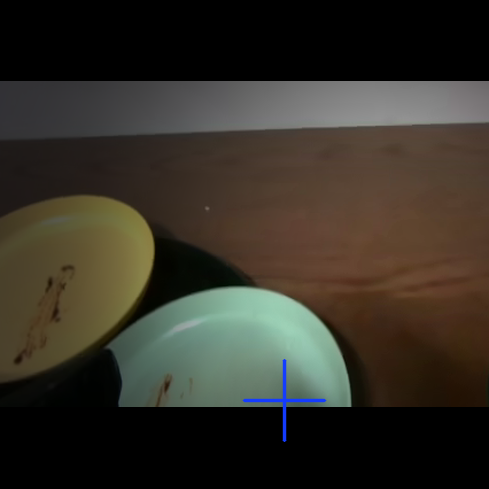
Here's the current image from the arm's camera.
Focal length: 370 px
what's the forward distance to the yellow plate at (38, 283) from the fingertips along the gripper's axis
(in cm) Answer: ~21.3 centimeters
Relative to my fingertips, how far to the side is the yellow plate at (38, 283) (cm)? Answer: 23.4 centimeters to the left
